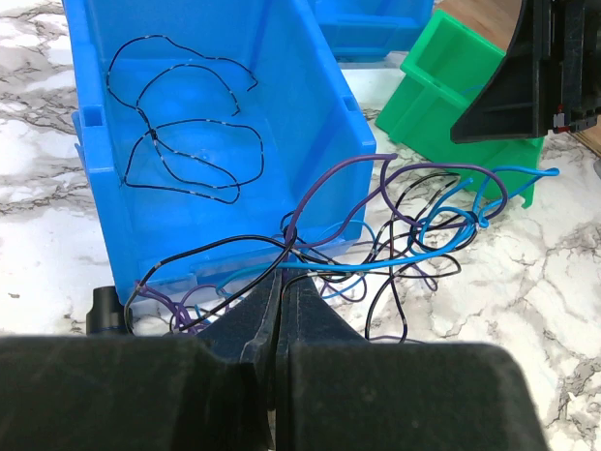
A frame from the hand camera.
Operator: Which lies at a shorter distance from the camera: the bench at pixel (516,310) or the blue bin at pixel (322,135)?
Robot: the blue bin
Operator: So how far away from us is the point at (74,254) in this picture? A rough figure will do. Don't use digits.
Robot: twenty-five centimetres
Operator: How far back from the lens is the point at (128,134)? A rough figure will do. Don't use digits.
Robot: thirty centimetres
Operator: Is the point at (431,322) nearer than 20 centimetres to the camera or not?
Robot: no
